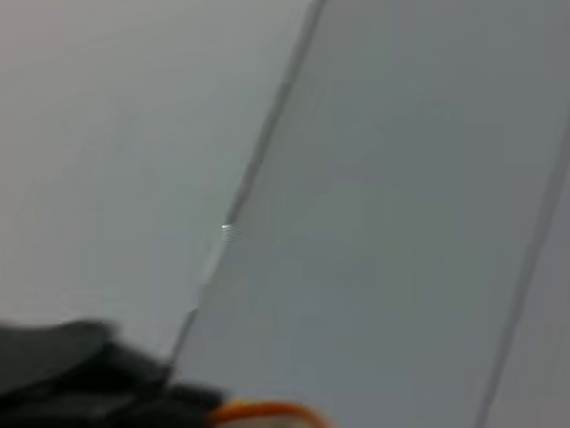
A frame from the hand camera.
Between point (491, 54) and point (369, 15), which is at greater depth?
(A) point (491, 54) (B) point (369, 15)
(B) point (369, 15)

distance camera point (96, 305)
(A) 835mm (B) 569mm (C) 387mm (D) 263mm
(A) 835mm

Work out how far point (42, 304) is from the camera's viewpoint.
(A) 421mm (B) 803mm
(B) 803mm

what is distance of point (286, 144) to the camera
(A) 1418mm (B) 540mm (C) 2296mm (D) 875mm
(D) 875mm

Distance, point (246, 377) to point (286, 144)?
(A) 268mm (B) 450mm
(A) 268mm

